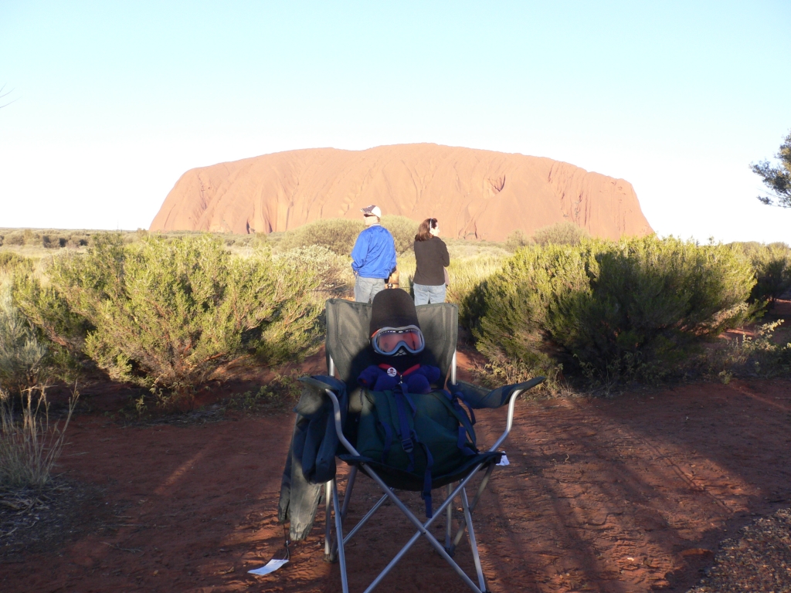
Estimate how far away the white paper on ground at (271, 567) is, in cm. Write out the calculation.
Endpoints: (253, 575), (286, 558)
Real span ~ 16.6 cm
Span in pixels = sqrt((286 - 253)**2 + (575 - 558)**2) = 37 px
Focal length ~ 580 px
Distance = focal length * real span / span in pixels = 580 * 16.6 / 37 = 260.2 cm
